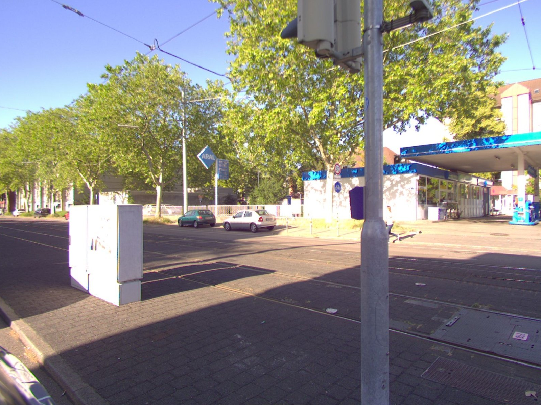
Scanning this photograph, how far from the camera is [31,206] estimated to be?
268 feet

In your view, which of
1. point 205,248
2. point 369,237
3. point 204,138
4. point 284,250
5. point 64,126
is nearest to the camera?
point 284,250

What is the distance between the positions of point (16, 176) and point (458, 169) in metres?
67.4

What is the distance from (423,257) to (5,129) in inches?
3219

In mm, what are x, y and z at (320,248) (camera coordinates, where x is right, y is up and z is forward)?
(1623, -1461, 10808)

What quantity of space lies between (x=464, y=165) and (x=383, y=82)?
3031cm

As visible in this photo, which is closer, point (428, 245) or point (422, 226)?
point (428, 245)

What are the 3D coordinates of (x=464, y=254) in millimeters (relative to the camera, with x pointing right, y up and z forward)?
(5809, -1516, 9888)

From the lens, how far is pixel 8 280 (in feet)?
22.0

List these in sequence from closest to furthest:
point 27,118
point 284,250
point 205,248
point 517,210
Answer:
1. point 284,250
2. point 205,248
3. point 517,210
4. point 27,118

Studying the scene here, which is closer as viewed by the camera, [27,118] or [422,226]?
[422,226]

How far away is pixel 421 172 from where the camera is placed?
2286cm

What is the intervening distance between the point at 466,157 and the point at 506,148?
376 cm

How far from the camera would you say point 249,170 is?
189 feet

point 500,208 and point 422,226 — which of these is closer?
point 422,226

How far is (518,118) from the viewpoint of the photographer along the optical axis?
157 ft

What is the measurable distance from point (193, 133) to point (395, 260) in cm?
3079

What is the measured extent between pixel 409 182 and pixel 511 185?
28.3 metres

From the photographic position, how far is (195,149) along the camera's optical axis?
35.9 m

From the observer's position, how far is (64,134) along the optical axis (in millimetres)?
38748

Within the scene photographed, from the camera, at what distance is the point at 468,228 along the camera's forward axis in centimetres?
1793

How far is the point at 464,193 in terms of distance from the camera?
3150 cm

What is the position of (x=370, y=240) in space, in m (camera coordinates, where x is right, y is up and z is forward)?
(4.81, -1.75, 15.97)
